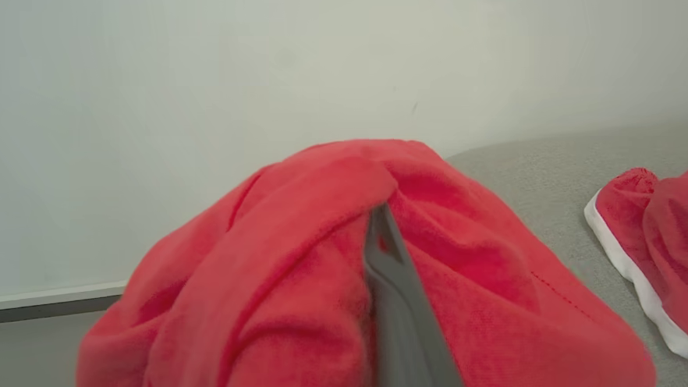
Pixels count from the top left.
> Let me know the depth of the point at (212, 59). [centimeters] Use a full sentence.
Seen from the camera, the point at (212, 59) lies at a depth of 55.7 cm.
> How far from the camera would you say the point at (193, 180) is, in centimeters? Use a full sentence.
The point at (193, 180) is at a depth of 65.8 cm.
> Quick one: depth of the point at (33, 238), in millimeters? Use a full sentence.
The point at (33, 238) is at a depth of 696 mm.
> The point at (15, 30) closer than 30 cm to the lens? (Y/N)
N
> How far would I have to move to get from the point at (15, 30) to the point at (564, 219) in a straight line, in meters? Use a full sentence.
The point at (15, 30) and the point at (564, 219) are 0.717 m apart.
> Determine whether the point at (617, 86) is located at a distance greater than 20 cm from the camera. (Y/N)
Y
